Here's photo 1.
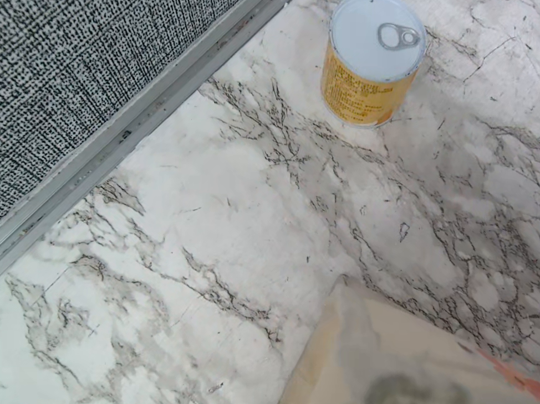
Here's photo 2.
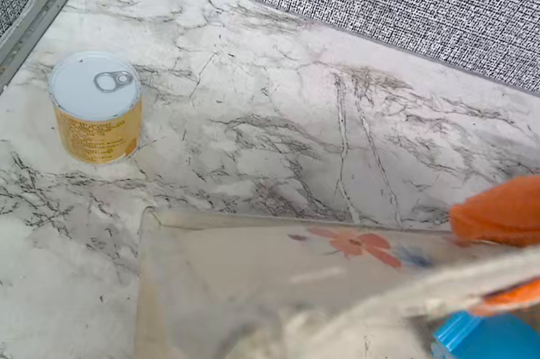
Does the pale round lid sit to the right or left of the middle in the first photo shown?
Right.
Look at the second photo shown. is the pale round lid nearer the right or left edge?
Left.
